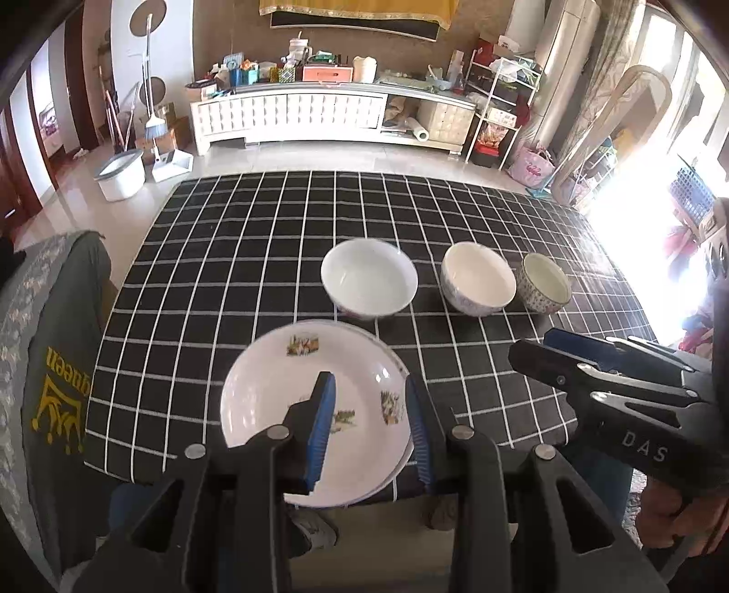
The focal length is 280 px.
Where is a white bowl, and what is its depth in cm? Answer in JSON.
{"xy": [369, 276], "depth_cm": 36.2}
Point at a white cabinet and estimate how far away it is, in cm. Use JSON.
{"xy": [328, 112], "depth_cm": 131.7}
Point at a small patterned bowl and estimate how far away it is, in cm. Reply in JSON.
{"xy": [545, 283], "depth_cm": 39.1}
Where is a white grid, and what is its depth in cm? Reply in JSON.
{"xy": [237, 256], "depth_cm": 38.0}
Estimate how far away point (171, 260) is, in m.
0.36
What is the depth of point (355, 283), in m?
0.35
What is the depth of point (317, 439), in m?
0.08
